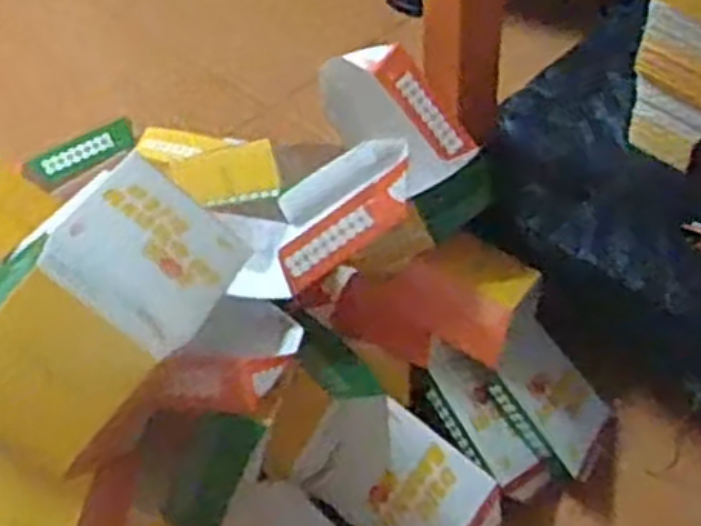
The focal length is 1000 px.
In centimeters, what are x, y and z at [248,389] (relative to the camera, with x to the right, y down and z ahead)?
(-6.6, 8.2, 66.4)

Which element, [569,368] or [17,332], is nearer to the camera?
[17,332]

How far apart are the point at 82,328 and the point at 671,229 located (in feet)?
1.550

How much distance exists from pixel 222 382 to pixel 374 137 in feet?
0.837

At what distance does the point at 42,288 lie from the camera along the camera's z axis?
0.577 m

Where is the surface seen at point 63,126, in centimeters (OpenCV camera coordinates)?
(-33.6, -16.1, 119.8)

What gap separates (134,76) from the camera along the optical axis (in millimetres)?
1277

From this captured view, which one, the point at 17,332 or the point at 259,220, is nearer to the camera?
the point at 17,332

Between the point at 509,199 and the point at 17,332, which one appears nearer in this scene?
the point at 17,332

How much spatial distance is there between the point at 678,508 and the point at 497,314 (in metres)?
0.229

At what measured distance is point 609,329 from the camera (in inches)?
32.74

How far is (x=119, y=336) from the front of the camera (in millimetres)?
593

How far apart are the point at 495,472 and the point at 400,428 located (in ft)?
0.277

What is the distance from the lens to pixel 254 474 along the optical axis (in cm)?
78.8

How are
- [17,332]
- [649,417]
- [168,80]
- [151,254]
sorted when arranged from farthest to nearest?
[168,80], [649,417], [151,254], [17,332]

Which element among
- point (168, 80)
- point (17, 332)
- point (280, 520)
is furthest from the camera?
point (168, 80)

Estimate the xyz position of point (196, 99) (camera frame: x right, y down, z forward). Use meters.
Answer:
(-0.185, -0.197, 1.211)

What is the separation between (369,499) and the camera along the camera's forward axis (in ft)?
2.634

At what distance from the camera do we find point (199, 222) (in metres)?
0.692

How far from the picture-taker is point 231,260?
0.697 metres

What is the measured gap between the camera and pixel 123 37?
136.1cm

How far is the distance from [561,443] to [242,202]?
0.327m

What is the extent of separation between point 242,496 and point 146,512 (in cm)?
8.5
